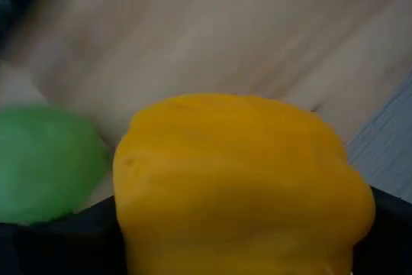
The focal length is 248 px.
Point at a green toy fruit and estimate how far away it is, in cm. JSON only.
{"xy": [33, 165], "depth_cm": 15.3}
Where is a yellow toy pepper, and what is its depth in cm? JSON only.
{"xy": [240, 183], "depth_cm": 6.3}
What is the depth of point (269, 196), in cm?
6.3
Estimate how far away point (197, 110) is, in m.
0.081
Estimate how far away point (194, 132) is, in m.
0.073
